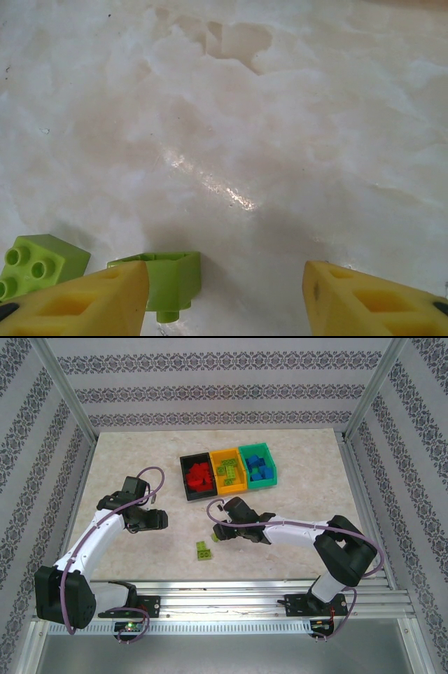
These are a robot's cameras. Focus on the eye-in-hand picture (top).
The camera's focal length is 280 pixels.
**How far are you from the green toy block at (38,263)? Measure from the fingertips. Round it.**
10 centimetres.

